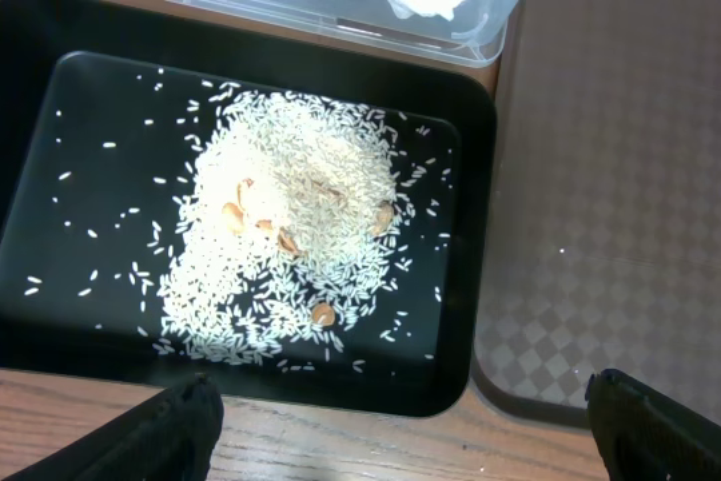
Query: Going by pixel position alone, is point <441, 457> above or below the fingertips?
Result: below
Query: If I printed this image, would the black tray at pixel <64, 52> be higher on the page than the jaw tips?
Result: yes
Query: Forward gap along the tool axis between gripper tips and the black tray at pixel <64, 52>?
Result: ~20.2 cm
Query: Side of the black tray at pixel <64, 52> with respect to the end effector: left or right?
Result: left
